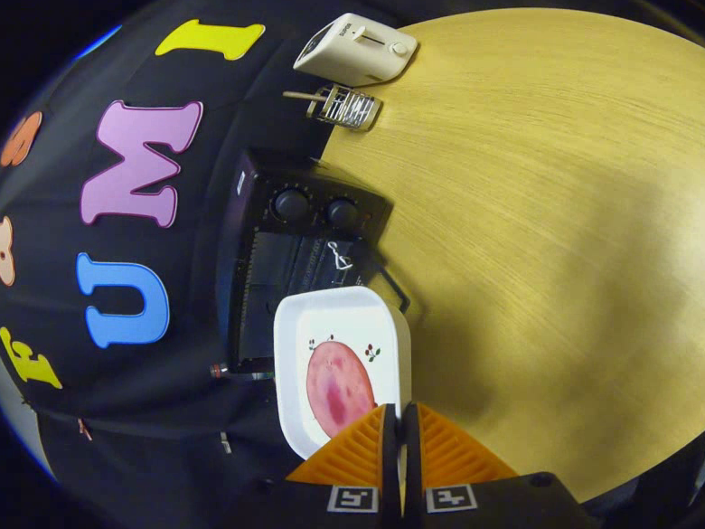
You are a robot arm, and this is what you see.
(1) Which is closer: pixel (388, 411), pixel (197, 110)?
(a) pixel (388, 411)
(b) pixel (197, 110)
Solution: a
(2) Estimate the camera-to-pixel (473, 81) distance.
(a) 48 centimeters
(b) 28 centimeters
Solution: b
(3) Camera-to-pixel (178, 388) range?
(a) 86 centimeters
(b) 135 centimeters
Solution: a
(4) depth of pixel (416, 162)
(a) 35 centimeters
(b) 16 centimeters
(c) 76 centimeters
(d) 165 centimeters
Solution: a
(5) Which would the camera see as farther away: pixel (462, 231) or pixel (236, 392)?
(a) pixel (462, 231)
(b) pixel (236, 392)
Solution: b
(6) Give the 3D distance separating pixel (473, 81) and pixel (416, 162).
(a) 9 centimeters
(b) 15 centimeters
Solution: b
